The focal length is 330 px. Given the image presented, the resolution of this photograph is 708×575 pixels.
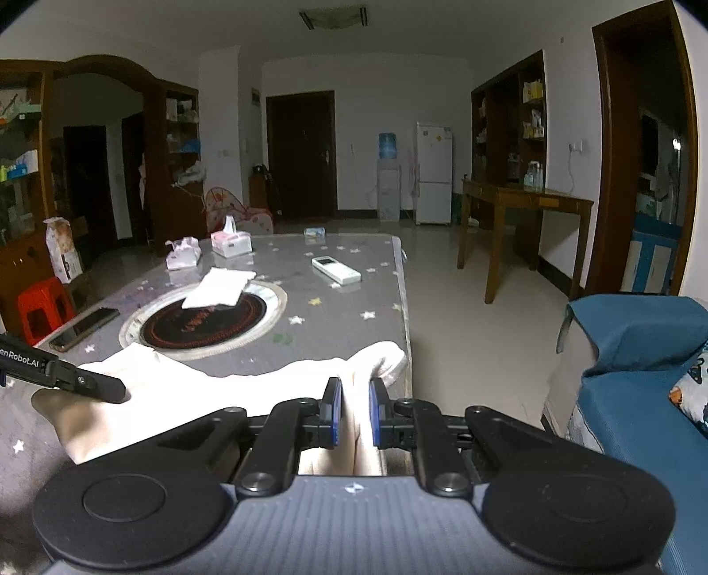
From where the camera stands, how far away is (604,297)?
2.752ft

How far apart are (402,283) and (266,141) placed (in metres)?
4.721

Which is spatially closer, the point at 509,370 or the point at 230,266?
the point at 230,266

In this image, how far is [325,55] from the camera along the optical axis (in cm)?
379.5

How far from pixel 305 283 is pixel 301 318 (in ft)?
0.505

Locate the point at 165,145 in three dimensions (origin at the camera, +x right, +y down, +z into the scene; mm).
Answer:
(-2147, -1830, 2979)

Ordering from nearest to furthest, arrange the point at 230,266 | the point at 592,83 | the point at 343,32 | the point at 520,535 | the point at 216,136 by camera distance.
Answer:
the point at 520,535 → the point at 230,266 → the point at 592,83 → the point at 343,32 → the point at 216,136

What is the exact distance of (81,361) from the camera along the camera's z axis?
38.8 cm

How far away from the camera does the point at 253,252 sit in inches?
34.69

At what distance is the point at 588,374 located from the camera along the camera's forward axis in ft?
2.505

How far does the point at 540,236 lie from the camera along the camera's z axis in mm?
2582

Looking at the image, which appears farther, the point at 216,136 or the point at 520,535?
the point at 216,136

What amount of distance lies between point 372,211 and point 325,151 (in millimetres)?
1155

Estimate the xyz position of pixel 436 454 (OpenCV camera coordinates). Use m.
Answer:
(0.018, 0.032, 0.066)

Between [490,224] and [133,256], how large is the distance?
15.544 feet

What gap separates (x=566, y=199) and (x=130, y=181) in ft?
16.925

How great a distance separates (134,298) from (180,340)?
279mm

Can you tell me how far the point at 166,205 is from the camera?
3.292 meters

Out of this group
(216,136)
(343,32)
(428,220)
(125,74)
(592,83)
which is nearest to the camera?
(592,83)

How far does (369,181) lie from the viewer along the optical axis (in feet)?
15.175

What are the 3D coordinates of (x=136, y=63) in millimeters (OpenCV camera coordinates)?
(-2244, -2520, 2119)

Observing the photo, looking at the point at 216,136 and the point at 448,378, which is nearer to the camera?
the point at 448,378

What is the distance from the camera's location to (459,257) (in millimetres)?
2780
